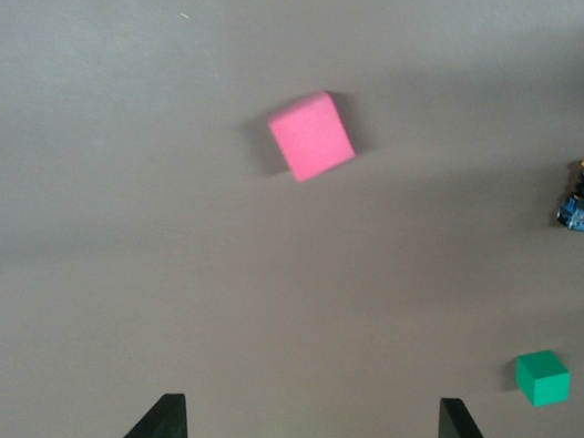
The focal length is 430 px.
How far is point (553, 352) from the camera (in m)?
0.609
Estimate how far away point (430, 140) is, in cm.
46.1
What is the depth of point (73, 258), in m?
0.468
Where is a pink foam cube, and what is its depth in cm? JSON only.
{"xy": [308, 131], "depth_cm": 38.5}
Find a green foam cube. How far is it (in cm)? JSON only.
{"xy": [542, 375], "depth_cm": 56.7}
